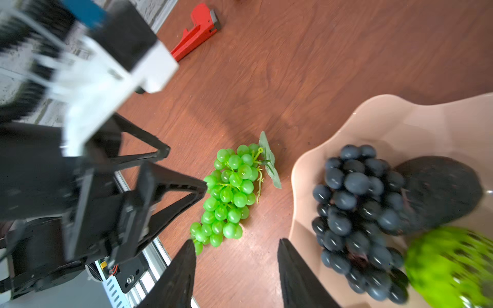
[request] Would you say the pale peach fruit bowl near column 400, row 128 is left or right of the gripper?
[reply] Right for the pale peach fruit bowl near column 400, row 128.
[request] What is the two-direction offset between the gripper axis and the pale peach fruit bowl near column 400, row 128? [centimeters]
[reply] You'd move 16.6 cm right and 2.8 cm up.
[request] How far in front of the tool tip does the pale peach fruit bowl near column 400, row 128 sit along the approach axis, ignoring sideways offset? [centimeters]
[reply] About 11.1 cm, forward only.
